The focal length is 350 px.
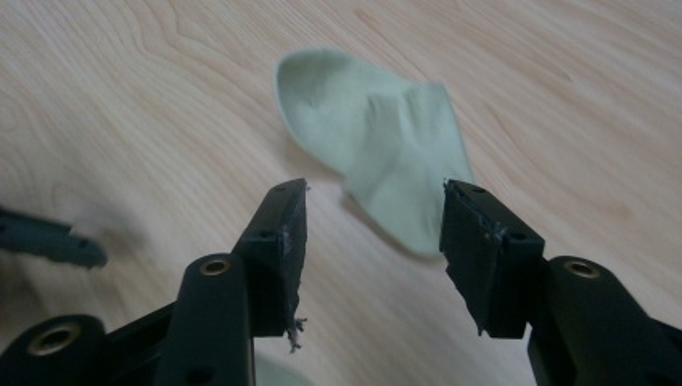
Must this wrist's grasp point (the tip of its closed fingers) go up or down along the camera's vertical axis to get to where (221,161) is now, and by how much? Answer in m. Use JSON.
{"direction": "up", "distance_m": 0.025}

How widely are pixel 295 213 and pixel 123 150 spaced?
0.169 m

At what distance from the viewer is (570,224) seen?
0.190 meters

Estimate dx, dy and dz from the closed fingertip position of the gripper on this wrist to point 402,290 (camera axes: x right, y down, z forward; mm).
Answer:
(23, 43, 64)

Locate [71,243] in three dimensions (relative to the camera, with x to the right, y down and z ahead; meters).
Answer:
(-0.114, 0.022, 0.147)

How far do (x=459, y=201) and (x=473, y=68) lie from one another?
174 mm

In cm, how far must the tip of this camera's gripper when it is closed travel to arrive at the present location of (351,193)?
8.2

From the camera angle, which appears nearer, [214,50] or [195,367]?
[195,367]

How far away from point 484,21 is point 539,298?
0.783ft

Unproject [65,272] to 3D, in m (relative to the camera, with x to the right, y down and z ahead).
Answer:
(-0.142, 0.041, 0.179)

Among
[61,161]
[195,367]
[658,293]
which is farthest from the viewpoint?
[61,161]

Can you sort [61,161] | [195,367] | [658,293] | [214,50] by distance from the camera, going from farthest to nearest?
[214,50], [61,161], [658,293], [195,367]

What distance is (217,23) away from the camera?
249mm

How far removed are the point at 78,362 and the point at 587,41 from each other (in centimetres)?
31.5

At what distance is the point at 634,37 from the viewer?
0.245 metres

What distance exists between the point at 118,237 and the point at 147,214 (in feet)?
0.060

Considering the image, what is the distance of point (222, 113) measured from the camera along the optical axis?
8.58 inches

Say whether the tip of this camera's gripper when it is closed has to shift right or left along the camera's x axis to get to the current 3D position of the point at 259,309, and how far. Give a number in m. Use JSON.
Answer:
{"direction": "left", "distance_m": 0.027}

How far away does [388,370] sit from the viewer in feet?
0.530

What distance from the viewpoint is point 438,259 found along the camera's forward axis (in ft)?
0.599

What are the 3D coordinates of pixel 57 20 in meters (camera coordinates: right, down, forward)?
(-0.203, -0.124, 0.250)

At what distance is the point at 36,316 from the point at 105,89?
139mm

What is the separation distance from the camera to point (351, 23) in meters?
0.249

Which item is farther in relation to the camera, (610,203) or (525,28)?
(525,28)

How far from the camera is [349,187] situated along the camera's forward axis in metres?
0.197

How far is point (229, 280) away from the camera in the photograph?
6.5 cm

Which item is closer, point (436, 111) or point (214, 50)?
point (436, 111)
